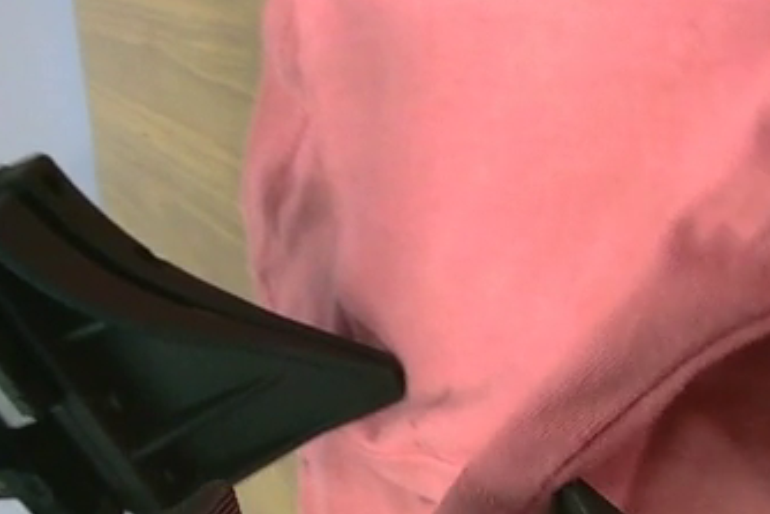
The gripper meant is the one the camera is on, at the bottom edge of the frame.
which way to nudge the arm for the shirt located at <653, 125>, left or right
Reply in plain English.
It's right for the shirt located at <653, 125>.

How far ahead of the fingertips is the shirt located at <653, 125>, measured along the gripper's pointing direction? Reply in plain English.
Looks like 0.055 meters.

